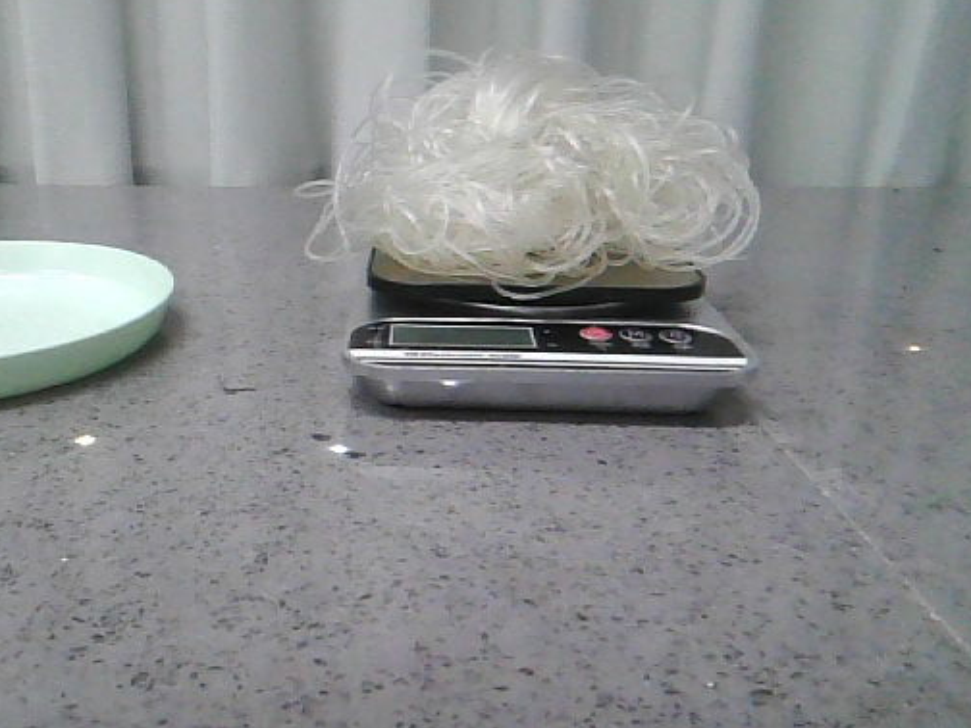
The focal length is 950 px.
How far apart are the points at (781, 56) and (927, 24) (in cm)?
11.3
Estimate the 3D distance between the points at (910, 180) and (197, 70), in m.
0.58
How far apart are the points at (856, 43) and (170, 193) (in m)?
0.58
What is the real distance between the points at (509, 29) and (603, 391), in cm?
55.4
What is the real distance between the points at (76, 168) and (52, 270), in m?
0.31
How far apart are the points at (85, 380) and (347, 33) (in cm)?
48.4
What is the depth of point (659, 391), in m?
0.32
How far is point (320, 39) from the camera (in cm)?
79.0
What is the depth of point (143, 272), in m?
0.46
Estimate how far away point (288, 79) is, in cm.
77.4
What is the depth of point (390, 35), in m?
0.72
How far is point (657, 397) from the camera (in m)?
0.33
